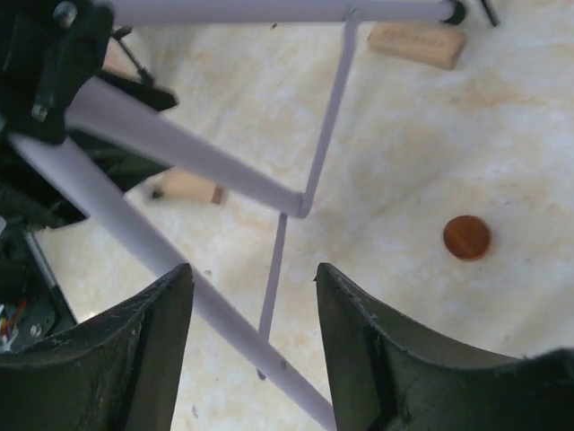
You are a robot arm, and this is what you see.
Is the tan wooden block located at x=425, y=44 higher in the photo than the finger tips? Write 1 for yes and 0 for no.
1

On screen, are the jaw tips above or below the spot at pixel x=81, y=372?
above

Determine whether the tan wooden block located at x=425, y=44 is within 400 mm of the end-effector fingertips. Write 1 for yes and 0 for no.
1

